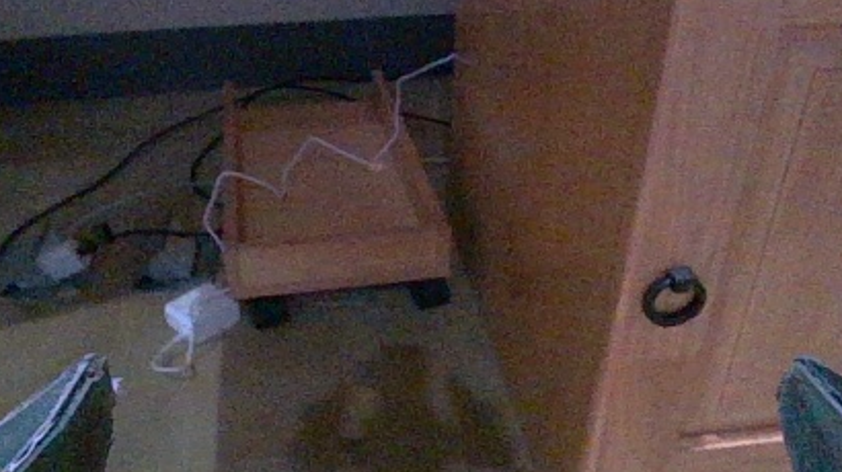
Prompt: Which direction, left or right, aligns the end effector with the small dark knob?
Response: Right.

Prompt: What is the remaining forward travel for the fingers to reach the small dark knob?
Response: 33.0 cm.

